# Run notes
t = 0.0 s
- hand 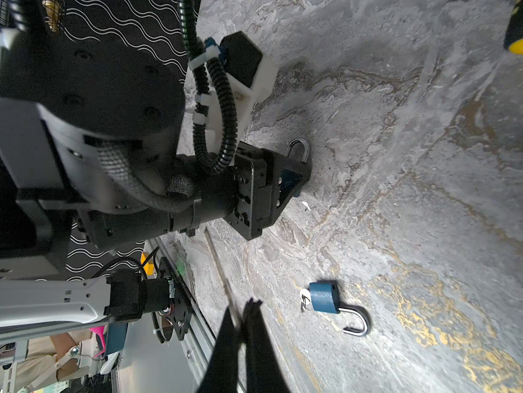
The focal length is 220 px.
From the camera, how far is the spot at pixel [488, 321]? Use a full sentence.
The camera is separated from the spot at pixel [488, 321] by 0.146 meters.
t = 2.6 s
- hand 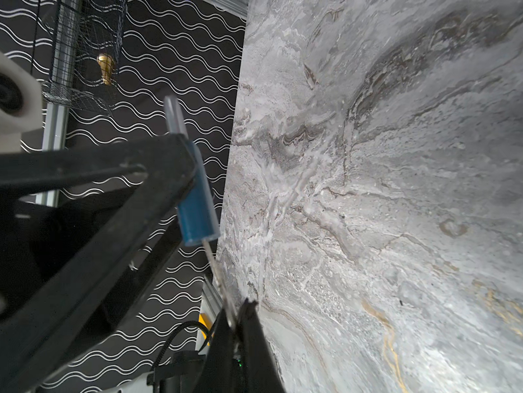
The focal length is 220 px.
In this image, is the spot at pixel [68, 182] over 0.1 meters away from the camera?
nope
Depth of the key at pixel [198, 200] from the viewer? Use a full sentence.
From the viewpoint of this photo, the key at pixel [198, 200] is 0.075 meters away.
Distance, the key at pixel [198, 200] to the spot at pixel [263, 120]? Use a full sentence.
From the key at pixel [198, 200] to the spot at pixel [263, 120] it is 0.377 meters.
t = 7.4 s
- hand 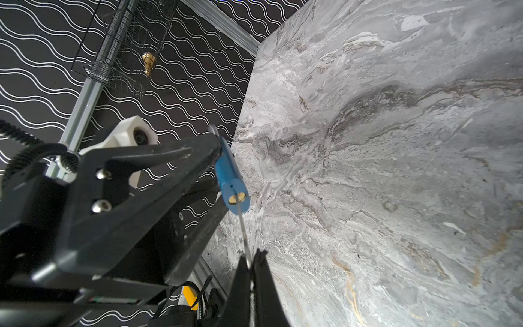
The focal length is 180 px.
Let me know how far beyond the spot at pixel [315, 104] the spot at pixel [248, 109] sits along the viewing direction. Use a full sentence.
The depth of the spot at pixel [248, 109] minus the depth of the spot at pixel [315, 104] comes out to 0.230 meters.
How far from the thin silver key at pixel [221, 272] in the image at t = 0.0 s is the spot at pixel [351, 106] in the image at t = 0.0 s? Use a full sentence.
The estimated distance from the thin silver key at pixel [221, 272] in the image at t = 0.0 s to the spot at pixel [351, 106] in the image at t = 0.0 s is 0.289 meters.
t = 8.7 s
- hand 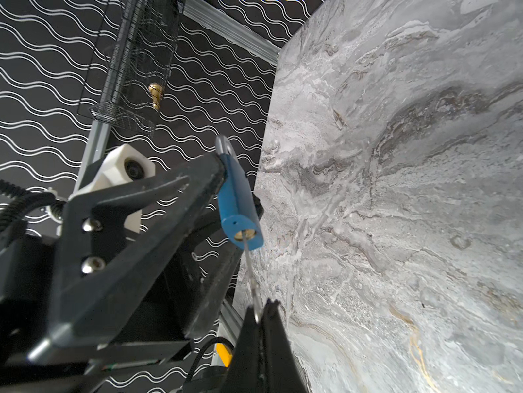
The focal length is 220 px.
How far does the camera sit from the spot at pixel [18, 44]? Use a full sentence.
The distance from the camera to the spot at pixel [18, 44] is 0.441 meters.
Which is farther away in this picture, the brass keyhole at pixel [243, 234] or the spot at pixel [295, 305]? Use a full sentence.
Between the brass keyhole at pixel [243, 234] and the spot at pixel [295, 305], the one lying at greater depth is the spot at pixel [295, 305].
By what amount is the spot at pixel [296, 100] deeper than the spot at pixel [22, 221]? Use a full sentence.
Subtracting the depth of the spot at pixel [22, 221] from that of the spot at pixel [296, 100] gives 0.404 meters.
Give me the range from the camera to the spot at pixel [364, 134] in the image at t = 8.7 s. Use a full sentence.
The distance between the camera and the spot at pixel [364, 134] in the image at t = 8.7 s comes out to 0.320 meters.
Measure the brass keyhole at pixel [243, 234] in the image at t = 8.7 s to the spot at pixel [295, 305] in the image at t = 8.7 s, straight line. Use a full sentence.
Going straight from the brass keyhole at pixel [243, 234] in the image at t = 8.7 s to the spot at pixel [295, 305] in the image at t = 8.7 s covers 0.321 meters.
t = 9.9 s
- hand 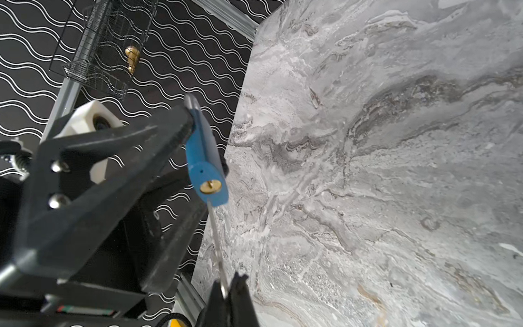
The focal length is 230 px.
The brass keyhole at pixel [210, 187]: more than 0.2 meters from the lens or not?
nope
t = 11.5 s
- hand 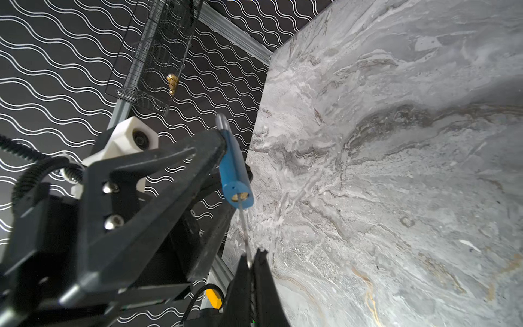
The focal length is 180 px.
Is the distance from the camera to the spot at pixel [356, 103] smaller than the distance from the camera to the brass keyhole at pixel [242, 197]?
nope
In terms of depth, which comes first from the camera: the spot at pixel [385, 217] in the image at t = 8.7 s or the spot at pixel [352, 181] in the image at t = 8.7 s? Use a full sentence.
Measured from the camera, the closer of the spot at pixel [385, 217] in the image at t = 8.7 s and the spot at pixel [352, 181] in the image at t = 8.7 s is the spot at pixel [385, 217] in the image at t = 8.7 s.
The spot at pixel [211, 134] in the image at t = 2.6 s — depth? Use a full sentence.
The camera is separated from the spot at pixel [211, 134] in the image at t = 2.6 s by 0.609 meters.
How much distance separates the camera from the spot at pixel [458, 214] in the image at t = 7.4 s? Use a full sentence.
The estimated depth of the spot at pixel [458, 214] in the image at t = 7.4 s from the camera is 0.177 meters.
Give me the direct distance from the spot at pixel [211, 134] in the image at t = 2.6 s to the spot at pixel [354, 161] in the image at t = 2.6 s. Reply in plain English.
Straight-line distance, the spot at pixel [211, 134] in the image at t = 2.6 s to the spot at pixel [354, 161] in the image at t = 2.6 s: 0.459 meters.
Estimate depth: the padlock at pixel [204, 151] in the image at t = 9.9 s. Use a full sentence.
From where the picture was taken, the padlock at pixel [204, 151] in the image at t = 9.9 s is about 0.103 meters away.
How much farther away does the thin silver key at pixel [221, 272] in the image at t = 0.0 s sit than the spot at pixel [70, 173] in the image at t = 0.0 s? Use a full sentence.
Relative to the spot at pixel [70, 173] in the image at t = 0.0 s, the thin silver key at pixel [221, 272] in the image at t = 0.0 s is further back by 0.272 meters.
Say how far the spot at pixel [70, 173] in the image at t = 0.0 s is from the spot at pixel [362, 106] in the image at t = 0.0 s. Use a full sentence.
Taking depth into account, the spot at pixel [70, 173] in the image at t = 0.0 s and the spot at pixel [362, 106] in the image at t = 0.0 s are 0.231 meters apart.
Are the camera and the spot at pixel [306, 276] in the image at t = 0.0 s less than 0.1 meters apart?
nope
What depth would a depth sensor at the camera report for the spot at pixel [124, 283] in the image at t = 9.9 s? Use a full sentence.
The spot at pixel [124, 283] in the image at t = 9.9 s is at a depth of 0.109 meters.
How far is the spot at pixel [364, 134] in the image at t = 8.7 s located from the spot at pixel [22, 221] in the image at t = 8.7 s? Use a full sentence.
The distance from the spot at pixel [364, 134] in the image at t = 8.7 s to the spot at pixel [22, 221] in the image at t = 8.7 s is 0.354 meters.
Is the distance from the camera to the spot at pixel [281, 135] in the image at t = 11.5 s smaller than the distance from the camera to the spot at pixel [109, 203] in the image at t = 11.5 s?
nope
